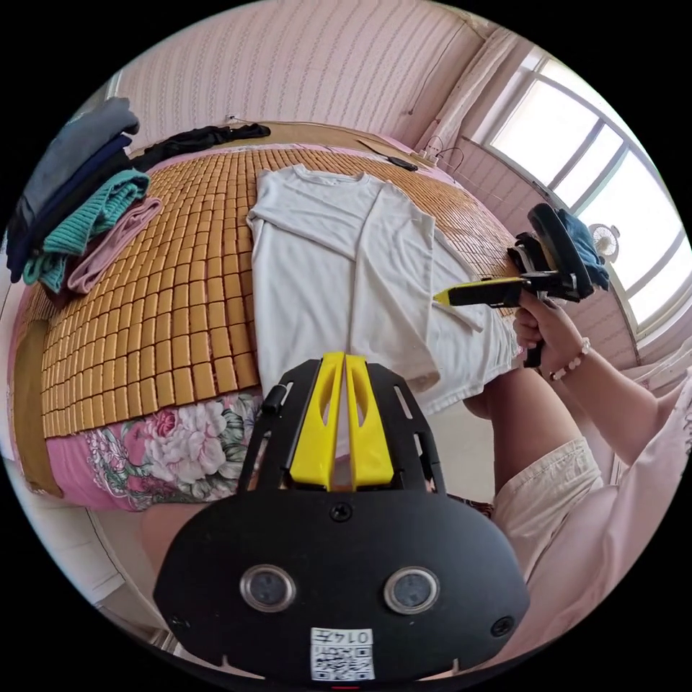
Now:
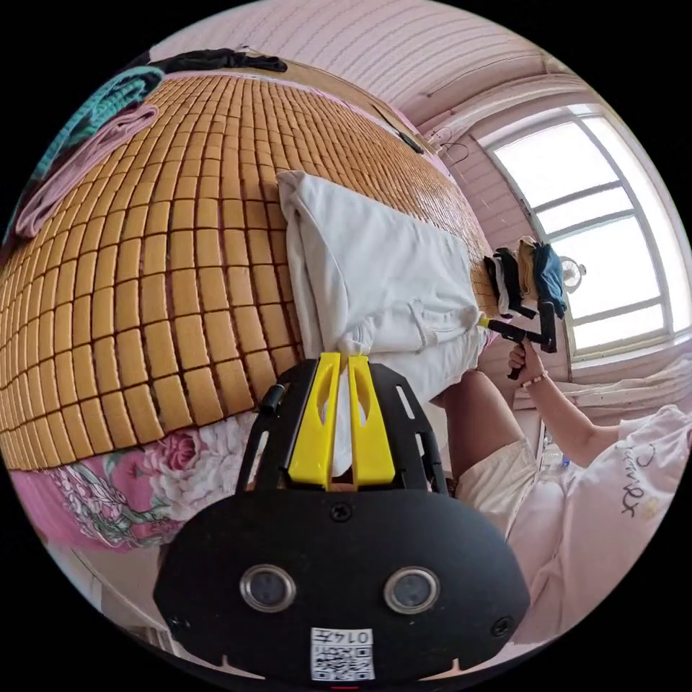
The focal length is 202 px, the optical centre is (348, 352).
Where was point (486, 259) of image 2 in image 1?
[509, 251]
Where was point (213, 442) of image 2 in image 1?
[187, 419]
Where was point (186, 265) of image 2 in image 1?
[183, 306]
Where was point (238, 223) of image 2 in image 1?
[218, 273]
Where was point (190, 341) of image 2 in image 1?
[181, 351]
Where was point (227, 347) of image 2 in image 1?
[203, 354]
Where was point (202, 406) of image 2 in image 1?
[182, 391]
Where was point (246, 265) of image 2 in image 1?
[222, 300]
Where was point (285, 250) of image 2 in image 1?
[252, 284]
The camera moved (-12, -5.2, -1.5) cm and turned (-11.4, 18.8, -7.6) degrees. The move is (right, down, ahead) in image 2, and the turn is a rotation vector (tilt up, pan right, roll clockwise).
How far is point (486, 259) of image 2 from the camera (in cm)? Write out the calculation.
In image 1: (509, 251)
Lens distortion: too large to triangulate
Estimated depth ~ 74.1 cm
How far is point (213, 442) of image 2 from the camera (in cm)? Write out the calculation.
In image 1: (187, 419)
Lens distortion: too large to triangulate
Estimated depth ~ 12.5 cm
